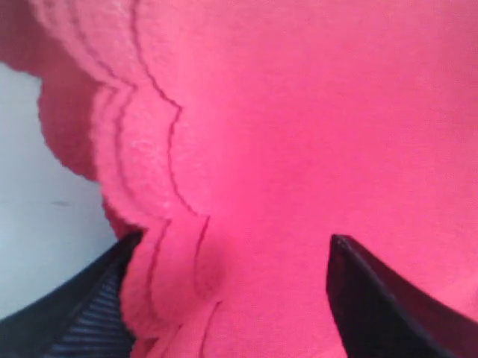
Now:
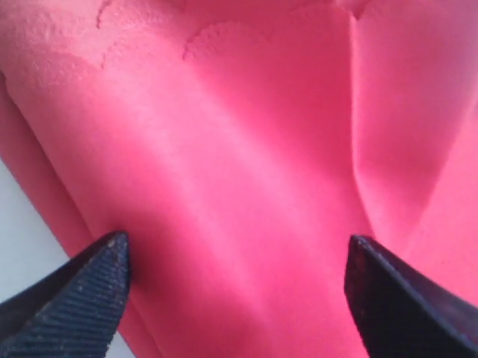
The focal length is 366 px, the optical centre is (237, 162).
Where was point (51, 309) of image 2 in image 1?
on the gripper
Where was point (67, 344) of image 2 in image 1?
on the gripper
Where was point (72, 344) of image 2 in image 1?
on the gripper
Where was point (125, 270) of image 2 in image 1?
on the gripper
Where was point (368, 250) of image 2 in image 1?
on the gripper
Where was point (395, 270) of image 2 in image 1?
on the gripper
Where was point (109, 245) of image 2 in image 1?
on the gripper
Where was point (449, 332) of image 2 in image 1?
on the gripper
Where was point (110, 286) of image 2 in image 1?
on the gripper
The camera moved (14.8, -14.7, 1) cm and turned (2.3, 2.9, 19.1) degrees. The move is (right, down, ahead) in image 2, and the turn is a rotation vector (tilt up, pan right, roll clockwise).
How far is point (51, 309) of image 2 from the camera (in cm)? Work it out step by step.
Same point in image 1: it moves with the camera, so can't triangulate
Depth by eye ≈ 7.3 cm
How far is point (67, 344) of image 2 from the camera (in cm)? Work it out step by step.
Same point in image 1: it moves with the camera, so can't triangulate
Depth by eye ≈ 7.9 cm
